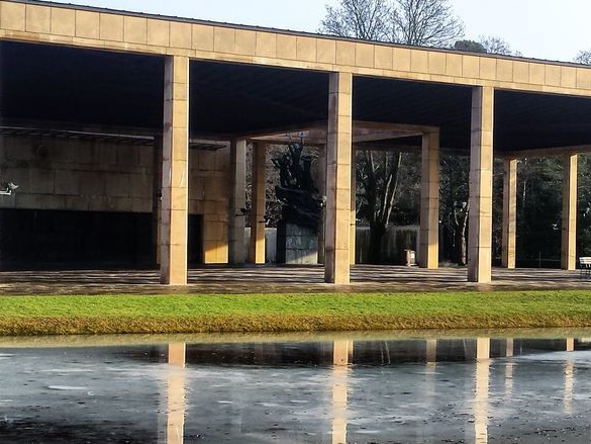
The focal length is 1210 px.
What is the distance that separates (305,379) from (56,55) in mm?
25234

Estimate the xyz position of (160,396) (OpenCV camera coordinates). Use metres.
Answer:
(-1.77, 2.30, 16.11)

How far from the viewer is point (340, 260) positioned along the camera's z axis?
41687mm

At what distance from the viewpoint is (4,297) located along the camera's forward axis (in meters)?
30.6

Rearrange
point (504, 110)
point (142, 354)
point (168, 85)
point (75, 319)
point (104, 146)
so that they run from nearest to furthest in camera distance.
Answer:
point (142, 354) < point (75, 319) < point (168, 85) < point (504, 110) < point (104, 146)

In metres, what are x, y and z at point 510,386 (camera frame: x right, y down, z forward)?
(3.16, 2.42, 17.58)

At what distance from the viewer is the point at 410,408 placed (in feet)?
50.4

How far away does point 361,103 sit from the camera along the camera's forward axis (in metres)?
53.3

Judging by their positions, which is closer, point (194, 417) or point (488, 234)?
point (194, 417)

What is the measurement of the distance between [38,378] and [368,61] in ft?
87.2

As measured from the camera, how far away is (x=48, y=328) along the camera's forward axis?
2650 centimetres

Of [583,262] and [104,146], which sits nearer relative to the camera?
[104,146]

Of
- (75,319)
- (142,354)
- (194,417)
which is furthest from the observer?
(75,319)

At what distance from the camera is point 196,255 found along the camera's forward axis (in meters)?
66.9

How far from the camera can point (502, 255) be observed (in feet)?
248

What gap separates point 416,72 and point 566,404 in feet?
95.6

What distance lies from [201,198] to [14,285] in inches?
1159

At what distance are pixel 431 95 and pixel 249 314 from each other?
2251cm

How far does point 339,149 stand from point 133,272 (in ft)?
49.6

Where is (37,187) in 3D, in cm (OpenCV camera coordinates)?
(-1261, -164, 6171)

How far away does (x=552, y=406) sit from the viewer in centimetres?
1554

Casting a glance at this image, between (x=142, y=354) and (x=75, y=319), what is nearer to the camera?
(x=142, y=354)

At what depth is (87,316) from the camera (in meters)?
27.7
